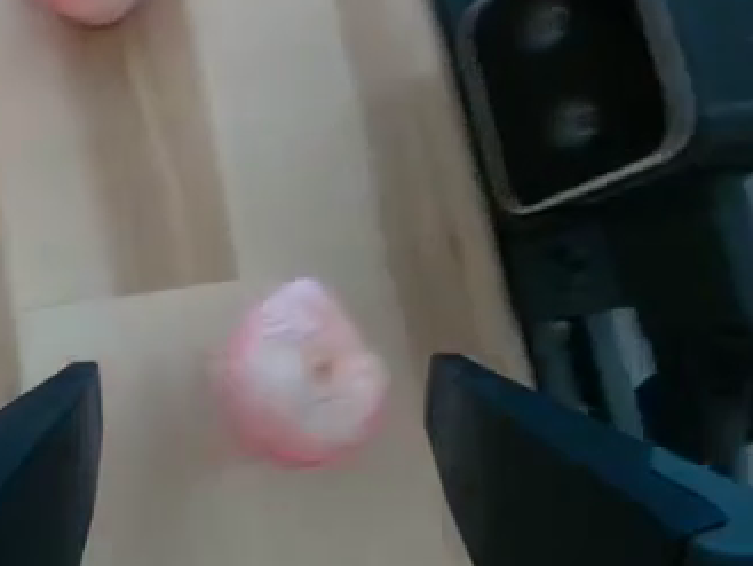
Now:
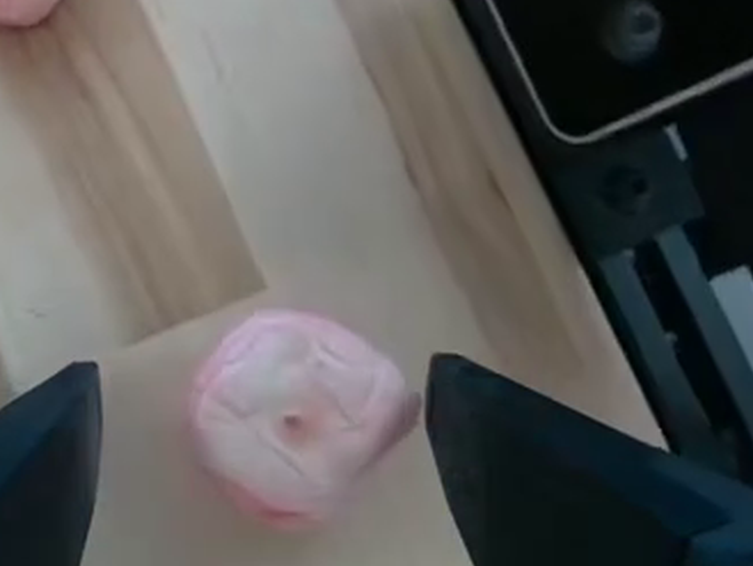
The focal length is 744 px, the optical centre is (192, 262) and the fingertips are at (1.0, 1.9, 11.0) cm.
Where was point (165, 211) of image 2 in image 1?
[170, 197]
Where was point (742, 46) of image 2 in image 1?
[643, 149]
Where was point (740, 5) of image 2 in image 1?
[647, 118]
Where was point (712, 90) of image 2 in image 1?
[619, 180]
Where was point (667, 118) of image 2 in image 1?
[587, 201]
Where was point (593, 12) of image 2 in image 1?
[547, 106]
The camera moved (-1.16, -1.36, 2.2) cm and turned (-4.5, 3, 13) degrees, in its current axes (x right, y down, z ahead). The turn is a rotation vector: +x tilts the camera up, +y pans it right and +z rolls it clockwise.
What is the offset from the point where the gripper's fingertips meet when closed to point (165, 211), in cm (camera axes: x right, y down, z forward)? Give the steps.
Match in image 1: (170, 197)
Lens distortion: small
Corrected for the turn = (170, 197) rotated by (4.5, -3, -13) degrees = (110, 149)
Shift in y = 149 − 211 = -62 px
Pixels from centre = 149 − 262 = -113 px
Depth = (focal length × move down − pixels from centre × move ahead) / shift = (744 × (-1.36) − (-113) × 2.2) / (-62) = (-1011.84 − (-248.6)) / (-62) = -763.24 / (-62) = 12.3 cm
Right of the camera = (x − centre x) × depth / focal length = (165 − 192) × 12.3 / 744 = -0.4 cm
Down from the camera = (y − centre y) × depth / focal length = (211 − 262) × 12.3 / 744 = -0.8 cm
From the fingertips = (right, down, depth) − fingertips = (-0.4, -0.8, 12.3) − (1.0, 1.9, 11.0) = (-1.4, -2.7, 1.3) cm
Between the fingers? no
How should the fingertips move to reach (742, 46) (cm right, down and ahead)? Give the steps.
Match in image 1: (643, 149)
Lens distortion: small
Corrected for the turn = (643, 149) rotated by (4.5, -3, -13) degrees = (557, -1)
Shift in x = 557 − 742 = -185 px
Pixels from centre = 557 − 192 = 365 px
Depth = (focal length × move right − pixels from centre × move ahead) / shift = (744 × (-1.16) − 365 × 2.2) / (-185) = (-863.04 − 803) / (-185) = -1666.04 / (-185) = 9.0 cm
Right of the camera = (x − centre x) × depth / focal length = (742 − 192) × 9.0 / 744 = 6.7 cm
Down from the camera = (y − centre y) × depth / focal length = (46 − 262) × 9.0 / 744 = -2.6 cm
From the fingertips = (right, down, depth) − fingertips = (6.7, -2.6, 9.0) − (1.0, 1.9, 11.0) = (5.7, -4.5, -2.0) cm
Between the fingers? no
